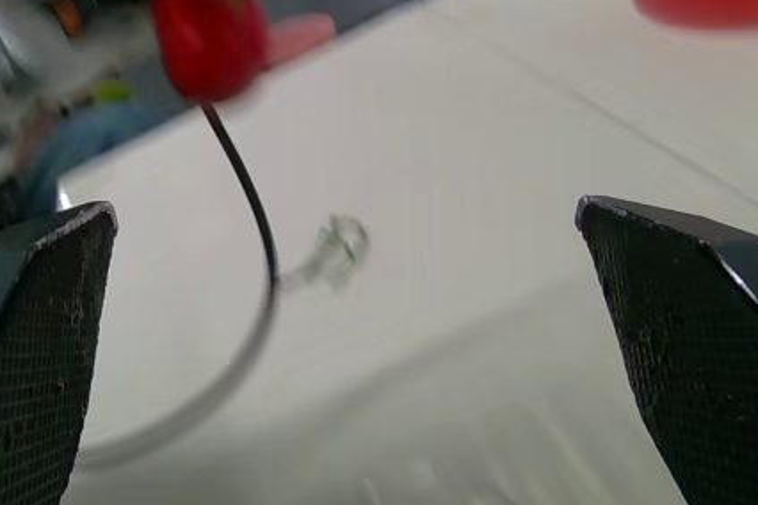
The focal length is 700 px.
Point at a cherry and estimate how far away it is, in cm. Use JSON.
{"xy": [212, 32], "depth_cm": 16.5}
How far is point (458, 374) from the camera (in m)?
0.32
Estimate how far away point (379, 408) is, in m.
0.32
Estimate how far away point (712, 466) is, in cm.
7.2
